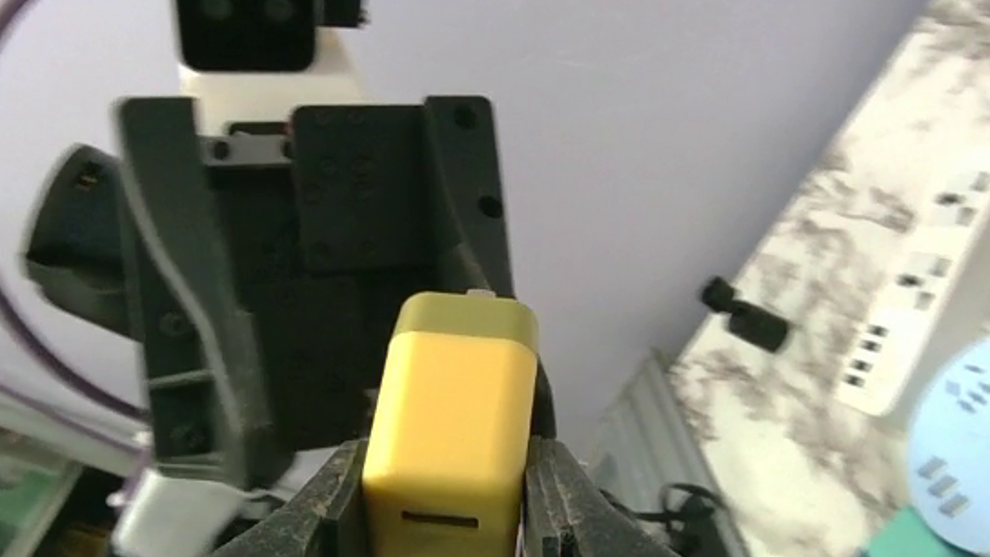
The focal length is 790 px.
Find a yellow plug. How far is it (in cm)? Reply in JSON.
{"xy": [443, 470], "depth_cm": 12.3}
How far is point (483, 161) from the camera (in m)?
0.227
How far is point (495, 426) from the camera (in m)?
0.129
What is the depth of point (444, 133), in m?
0.228
